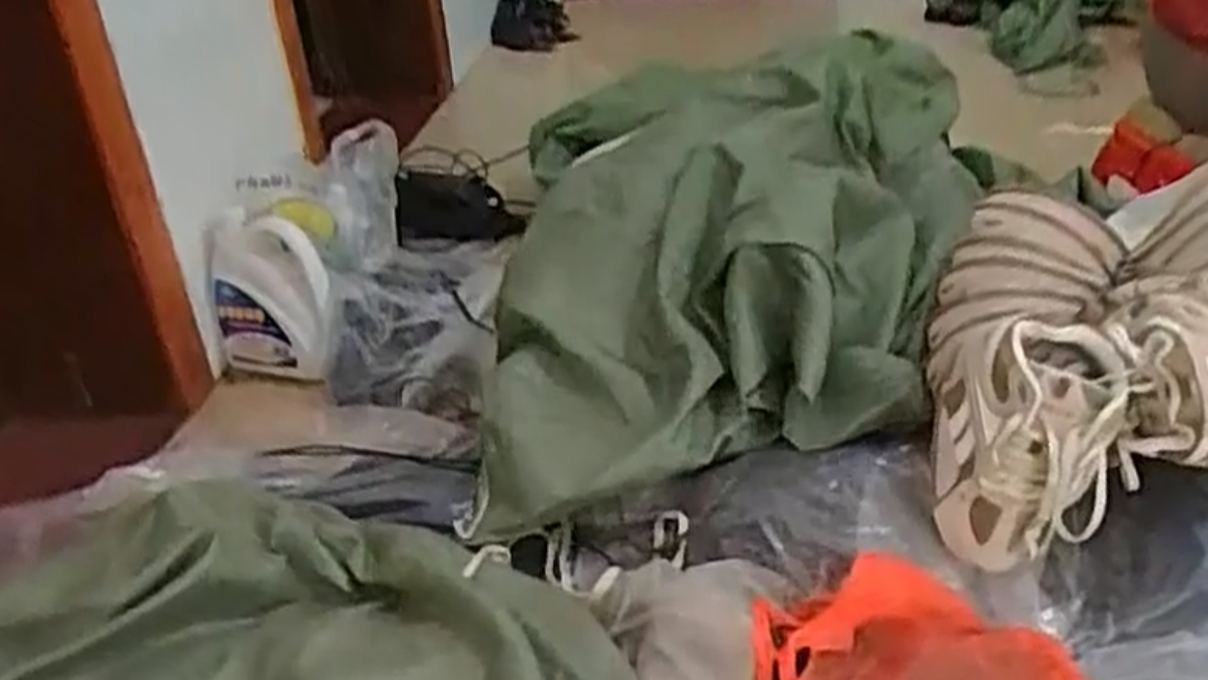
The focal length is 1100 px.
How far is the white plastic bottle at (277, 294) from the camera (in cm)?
148.9
